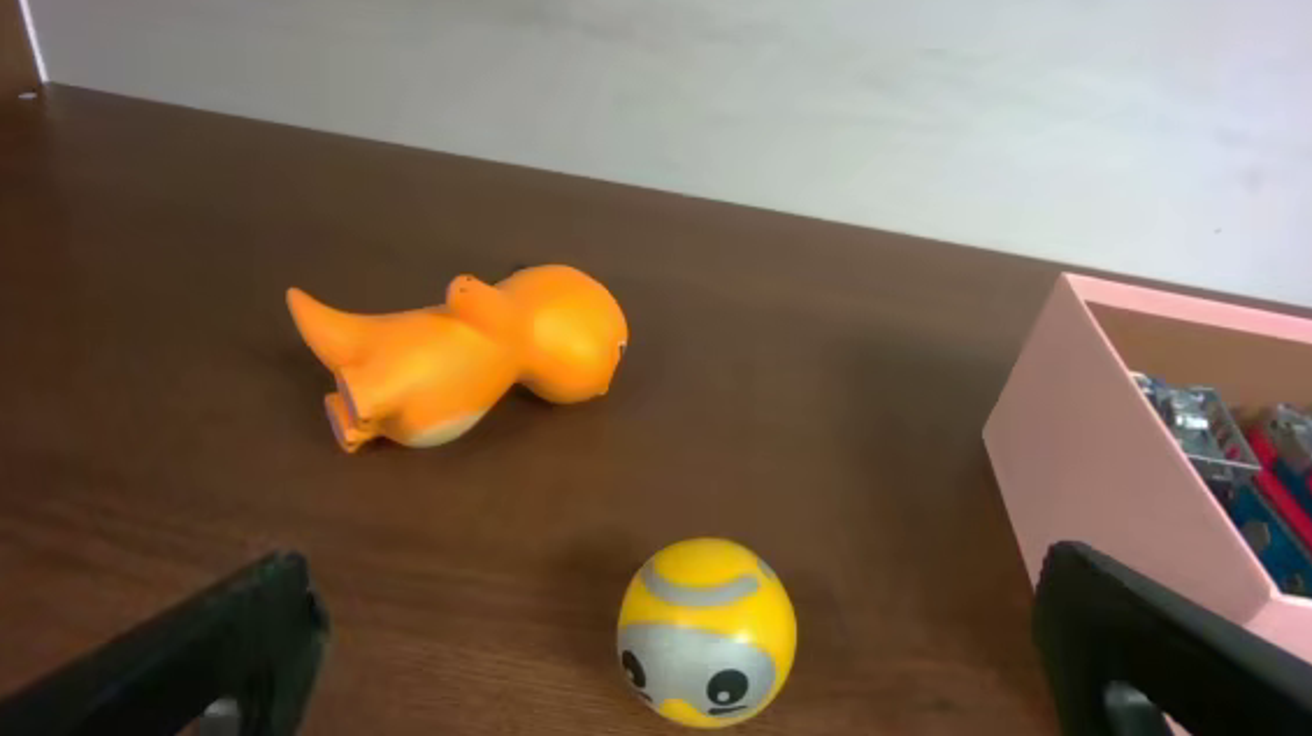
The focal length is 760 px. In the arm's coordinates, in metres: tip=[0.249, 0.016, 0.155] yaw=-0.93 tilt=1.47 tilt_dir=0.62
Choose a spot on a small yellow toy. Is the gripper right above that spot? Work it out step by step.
Small yellow toy: pixel (707, 630)
Spot straight below the gripper: below the picture
Gap right in the picture: about 0.026 m
Gap up in the picture: about 0.075 m
Picture right, in the arm's axes = (cos(yaw), sin(yaw)) = (cos(-0.93), sin(-0.93)) = (0.598, -0.802)
Picture up, in the arm's axes = (-sin(yaw), cos(yaw)) = (0.802, 0.598)
Move = gap right * picture right + gap up * picture up = 0.026 * (0.598, -0.802) + 0.075 * (0.802, 0.598) = (0.076, 0.024) m
Target = tip + move = (0.249, 0.016) + (0.076, 0.024) = (0.325, 0.040) m
Distance to move = sqrt(0.076^2 + 0.024^2) = 0.080 m
Lined up (within 0.02 m)? 0.080 >= 0.02, so no
